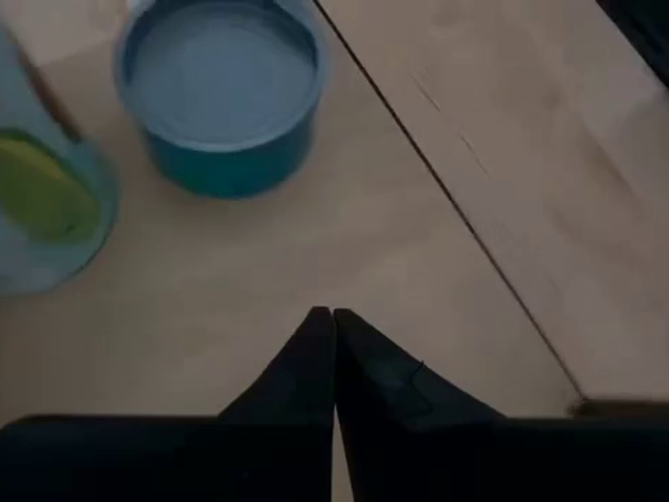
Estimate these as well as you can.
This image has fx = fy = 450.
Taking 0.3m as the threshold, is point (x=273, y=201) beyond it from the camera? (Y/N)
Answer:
N.
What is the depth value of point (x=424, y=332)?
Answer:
About 0.153m.
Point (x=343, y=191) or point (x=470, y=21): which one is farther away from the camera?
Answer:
Point (x=470, y=21).
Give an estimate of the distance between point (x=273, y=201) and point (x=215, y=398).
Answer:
About 0.068m.
